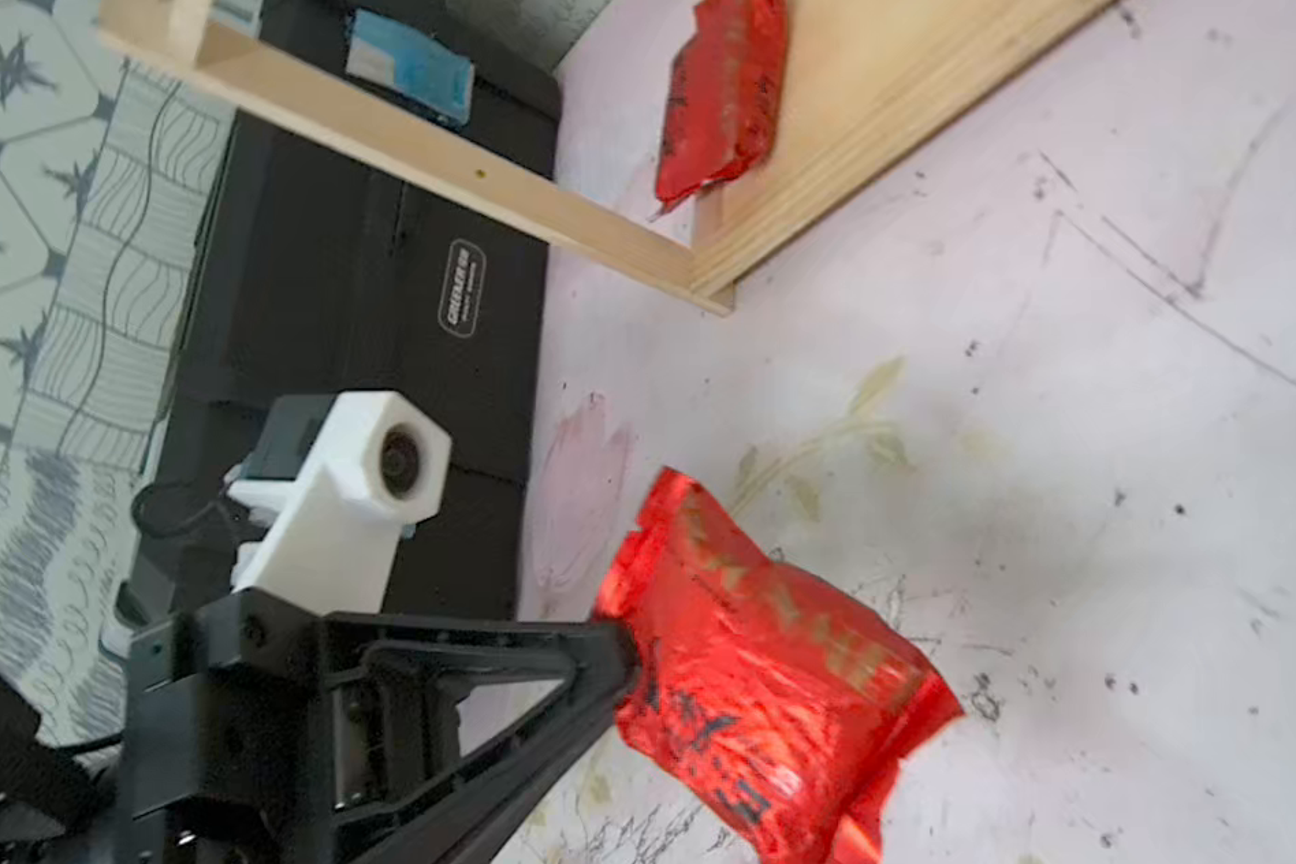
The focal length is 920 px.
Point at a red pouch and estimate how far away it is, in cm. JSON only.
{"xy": [785, 704], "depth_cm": 19.4}
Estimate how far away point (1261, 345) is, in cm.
21.2
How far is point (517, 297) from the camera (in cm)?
57.6
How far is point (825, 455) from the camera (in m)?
0.33
